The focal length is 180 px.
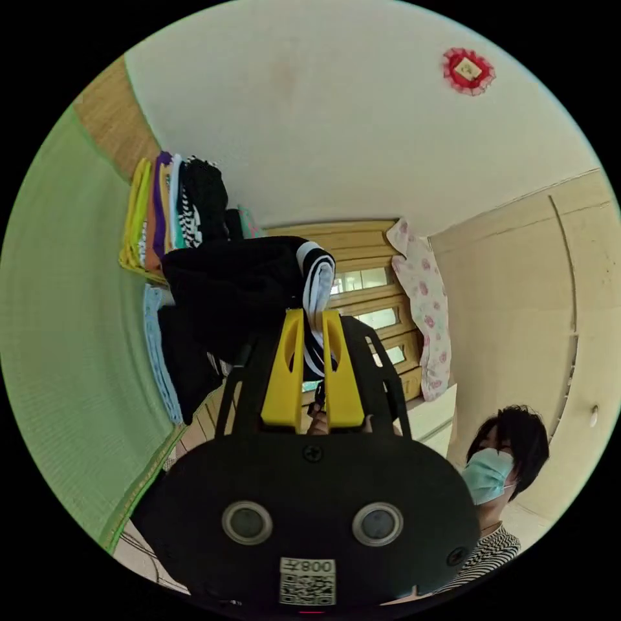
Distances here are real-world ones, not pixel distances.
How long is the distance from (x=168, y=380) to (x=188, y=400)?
9.1 cm

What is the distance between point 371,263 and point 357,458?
1.780 metres

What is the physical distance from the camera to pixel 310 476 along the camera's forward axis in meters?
0.041

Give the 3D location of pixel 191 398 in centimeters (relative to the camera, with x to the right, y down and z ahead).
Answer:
(-39.9, 26.7, 48.2)

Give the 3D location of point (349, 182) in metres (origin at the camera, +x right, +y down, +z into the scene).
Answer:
(0.259, -0.944, 1.057)

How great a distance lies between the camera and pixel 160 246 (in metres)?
0.375

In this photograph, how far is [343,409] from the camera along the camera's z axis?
0.215 feet

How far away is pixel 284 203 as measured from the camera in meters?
1.198

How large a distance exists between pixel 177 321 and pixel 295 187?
1.083 metres

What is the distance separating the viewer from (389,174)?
3.219 ft

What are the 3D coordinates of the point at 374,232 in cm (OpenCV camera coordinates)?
(62.4, -84.5, 165.3)

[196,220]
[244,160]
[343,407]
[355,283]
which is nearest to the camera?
[343,407]

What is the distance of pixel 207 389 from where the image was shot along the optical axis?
0.634m

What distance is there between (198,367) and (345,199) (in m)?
1.497

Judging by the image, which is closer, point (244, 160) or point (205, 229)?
point (205, 229)

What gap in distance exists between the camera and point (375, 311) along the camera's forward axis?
1676 mm

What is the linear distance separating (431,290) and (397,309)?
1.823ft

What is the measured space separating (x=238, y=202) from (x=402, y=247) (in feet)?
5.239

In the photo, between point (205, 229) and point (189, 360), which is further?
point (189, 360)

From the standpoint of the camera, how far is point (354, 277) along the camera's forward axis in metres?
1.623

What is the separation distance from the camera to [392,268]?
1.701 metres

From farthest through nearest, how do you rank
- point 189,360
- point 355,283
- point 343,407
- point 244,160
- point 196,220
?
point 355,283
point 244,160
point 189,360
point 196,220
point 343,407

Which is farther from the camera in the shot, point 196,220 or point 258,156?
point 258,156
